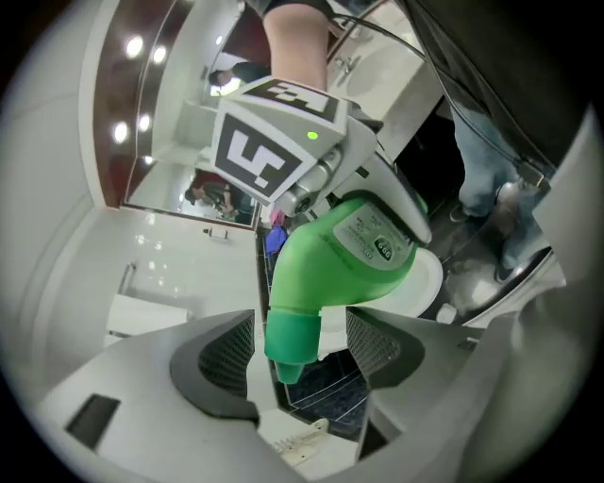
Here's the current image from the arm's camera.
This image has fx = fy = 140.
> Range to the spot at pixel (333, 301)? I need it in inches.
3.5
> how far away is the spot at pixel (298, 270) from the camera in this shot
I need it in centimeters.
9.1
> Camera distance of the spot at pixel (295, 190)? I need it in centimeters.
11.3
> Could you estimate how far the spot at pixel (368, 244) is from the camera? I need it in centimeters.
10.2
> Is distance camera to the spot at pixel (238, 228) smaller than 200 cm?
Yes.
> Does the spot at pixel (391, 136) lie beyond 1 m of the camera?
No.
